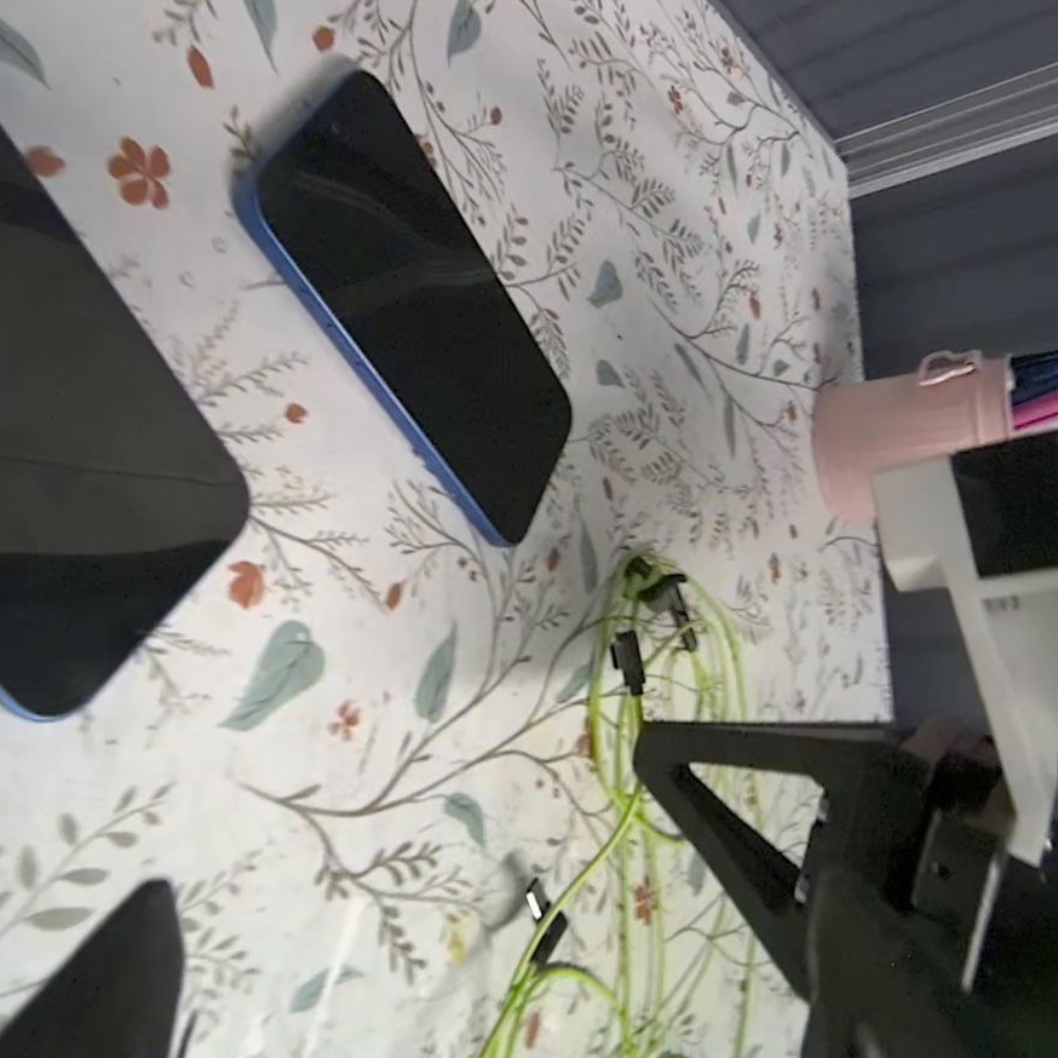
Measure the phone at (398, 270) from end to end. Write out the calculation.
True size ≈ 14.4 cm
Edge pixels: (296, 129), (549, 480)
Size in the image = √((549 − 296)² + (480 − 129)²) = 433 px
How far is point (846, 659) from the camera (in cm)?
55.7
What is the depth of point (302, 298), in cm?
23.5
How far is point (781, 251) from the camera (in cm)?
55.0
